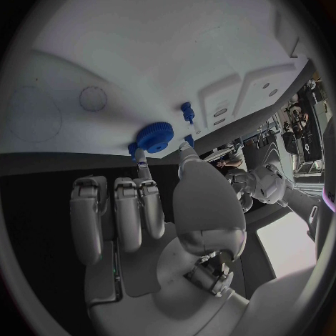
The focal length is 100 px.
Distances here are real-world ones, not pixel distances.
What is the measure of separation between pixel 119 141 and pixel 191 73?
120 millimetres

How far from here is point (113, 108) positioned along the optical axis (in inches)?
2.98

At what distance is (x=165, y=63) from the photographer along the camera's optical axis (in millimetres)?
54

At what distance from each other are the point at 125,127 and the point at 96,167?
150 millimetres

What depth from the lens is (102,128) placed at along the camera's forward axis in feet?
0.297

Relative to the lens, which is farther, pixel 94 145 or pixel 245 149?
pixel 245 149

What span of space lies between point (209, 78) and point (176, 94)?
36 mm

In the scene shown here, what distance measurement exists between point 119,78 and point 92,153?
12.0cm

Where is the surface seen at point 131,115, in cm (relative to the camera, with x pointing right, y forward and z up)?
(-3.9, 9.6, 4.6)

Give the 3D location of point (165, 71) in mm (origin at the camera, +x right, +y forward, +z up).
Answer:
(-1, 61, 60)

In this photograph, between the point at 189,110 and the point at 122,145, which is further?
the point at 122,145

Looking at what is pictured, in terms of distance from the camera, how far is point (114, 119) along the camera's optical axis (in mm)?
89

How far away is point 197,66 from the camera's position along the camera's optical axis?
0.062m

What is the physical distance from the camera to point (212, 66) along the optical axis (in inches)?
2.45

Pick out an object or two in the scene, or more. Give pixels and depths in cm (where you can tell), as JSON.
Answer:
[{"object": "gear", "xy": [155, 137], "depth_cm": 13.5}, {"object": "board", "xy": [140, 62]}]

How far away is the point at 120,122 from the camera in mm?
97

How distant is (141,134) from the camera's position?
0.129m
